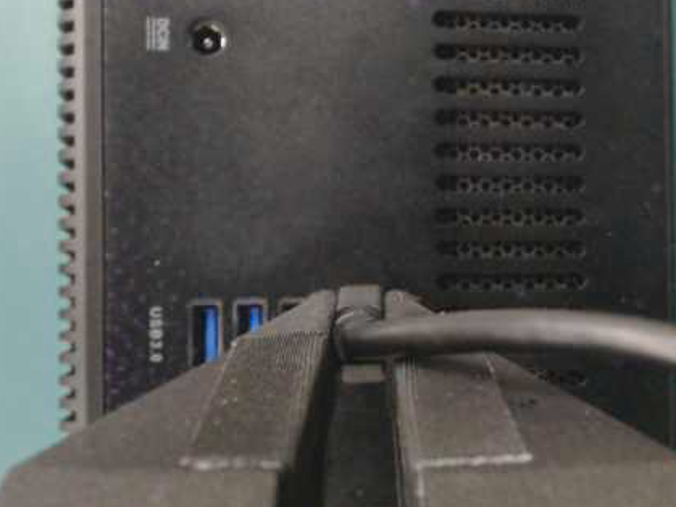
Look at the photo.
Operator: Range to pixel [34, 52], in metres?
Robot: 0.350 metres.
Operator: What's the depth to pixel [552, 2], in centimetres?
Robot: 19.5 centimetres.
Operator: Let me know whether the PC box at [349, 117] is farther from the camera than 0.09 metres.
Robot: Yes.
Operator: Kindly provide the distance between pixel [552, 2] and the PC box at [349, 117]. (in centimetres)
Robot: 4.4 centimetres.
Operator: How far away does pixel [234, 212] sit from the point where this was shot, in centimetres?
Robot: 18.7 centimetres.
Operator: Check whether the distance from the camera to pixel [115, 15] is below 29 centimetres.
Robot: Yes.
